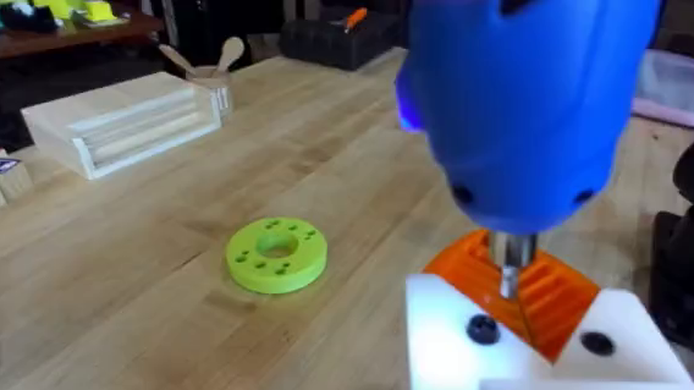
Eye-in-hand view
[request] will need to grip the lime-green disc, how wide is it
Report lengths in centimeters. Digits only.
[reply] 8.8
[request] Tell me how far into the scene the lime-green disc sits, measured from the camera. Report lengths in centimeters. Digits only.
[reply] 42.5
